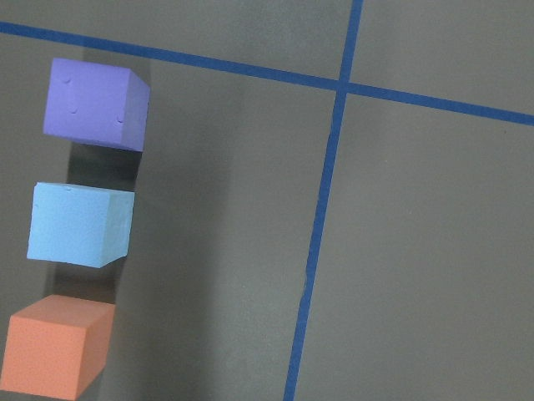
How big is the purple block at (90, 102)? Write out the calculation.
True size ≈ 8.1 cm
Endpoints: (48, 97), (147, 111)
Size in pixels = √((147 - 48)² + (111 - 97)²) = 100 px
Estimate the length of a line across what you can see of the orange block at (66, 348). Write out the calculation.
True size ≈ 8.7 cm
Endpoints: (7, 338), (106, 355)
Size in pixels = √((106 - 7)² + (355 - 338)²) = 100 px
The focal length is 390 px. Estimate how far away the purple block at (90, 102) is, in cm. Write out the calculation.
Depth = focal length × true size / size in pixels = 390 × 8.1 / 100 = 31.6 cm
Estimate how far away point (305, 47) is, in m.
0.37
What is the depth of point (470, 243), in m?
0.38
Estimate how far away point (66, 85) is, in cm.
30.2
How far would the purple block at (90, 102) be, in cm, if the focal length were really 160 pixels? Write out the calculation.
Depth = focal length × true size / size in pixels = 160 × 8.1 / 100 = 13.0 cm
